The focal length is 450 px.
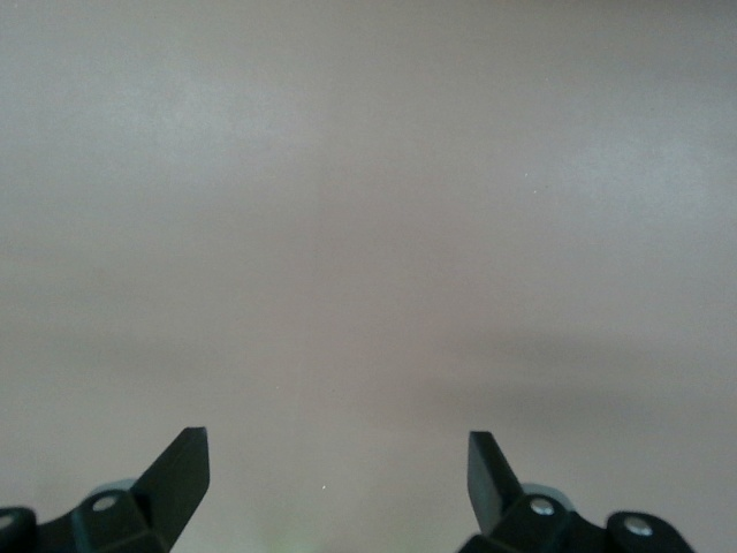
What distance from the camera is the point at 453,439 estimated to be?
598 millimetres

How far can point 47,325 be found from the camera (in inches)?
23.13

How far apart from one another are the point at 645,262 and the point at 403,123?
34.7 cm

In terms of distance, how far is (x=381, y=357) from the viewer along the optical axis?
583 mm

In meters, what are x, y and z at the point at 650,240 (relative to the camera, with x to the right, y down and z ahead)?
(0.347, -0.047, 0.550)

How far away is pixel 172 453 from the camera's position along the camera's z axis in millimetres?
128

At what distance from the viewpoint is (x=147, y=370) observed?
1.949ft

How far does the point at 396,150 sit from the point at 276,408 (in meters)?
0.370

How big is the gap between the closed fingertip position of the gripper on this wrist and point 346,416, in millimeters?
452

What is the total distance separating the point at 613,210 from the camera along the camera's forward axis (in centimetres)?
54.5

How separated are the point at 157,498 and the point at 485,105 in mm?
528

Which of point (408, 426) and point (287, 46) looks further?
point (408, 426)

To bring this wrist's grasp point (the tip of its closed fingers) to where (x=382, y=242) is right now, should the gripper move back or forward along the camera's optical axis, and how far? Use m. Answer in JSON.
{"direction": "forward", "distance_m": 0.395}

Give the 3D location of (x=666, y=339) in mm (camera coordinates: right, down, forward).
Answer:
(380, 79, 569)

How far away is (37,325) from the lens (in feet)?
1.929

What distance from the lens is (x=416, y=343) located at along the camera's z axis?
0.579 metres

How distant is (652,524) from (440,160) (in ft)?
1.606

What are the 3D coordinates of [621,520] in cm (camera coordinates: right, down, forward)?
(5.6, 5.4, 9.9)

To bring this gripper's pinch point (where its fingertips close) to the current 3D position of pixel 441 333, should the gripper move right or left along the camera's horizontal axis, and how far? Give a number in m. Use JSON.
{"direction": "right", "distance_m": 0.101}

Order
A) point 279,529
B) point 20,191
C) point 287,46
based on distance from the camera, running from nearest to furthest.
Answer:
point 287,46, point 20,191, point 279,529

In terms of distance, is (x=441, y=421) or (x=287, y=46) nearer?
(x=287, y=46)

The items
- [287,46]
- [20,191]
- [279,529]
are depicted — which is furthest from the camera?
[279,529]

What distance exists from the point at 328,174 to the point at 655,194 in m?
0.401

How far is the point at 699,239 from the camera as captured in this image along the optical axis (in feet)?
1.798

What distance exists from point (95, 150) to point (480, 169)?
0.478m

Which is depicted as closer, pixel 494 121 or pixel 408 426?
pixel 494 121

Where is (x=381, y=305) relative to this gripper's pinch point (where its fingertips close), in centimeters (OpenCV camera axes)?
(2.4, -2.4, 40.8)
